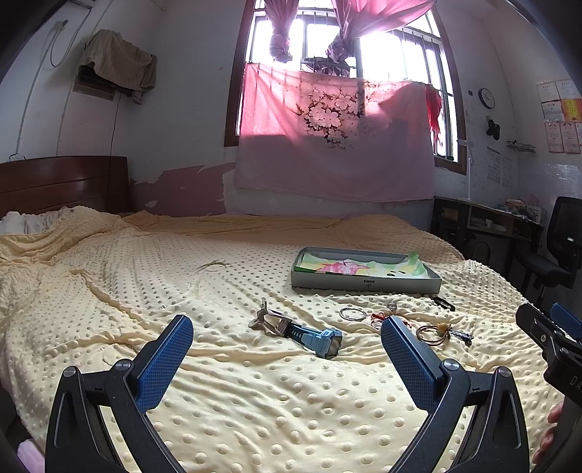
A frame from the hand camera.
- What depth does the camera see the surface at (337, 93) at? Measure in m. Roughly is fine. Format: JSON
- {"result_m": 1.2}
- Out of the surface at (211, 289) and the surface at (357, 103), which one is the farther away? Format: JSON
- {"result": "surface at (357, 103)"}
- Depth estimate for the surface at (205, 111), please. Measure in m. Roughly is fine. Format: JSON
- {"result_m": 1.2}
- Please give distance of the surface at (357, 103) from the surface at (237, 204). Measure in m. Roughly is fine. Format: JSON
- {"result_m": 1.1}
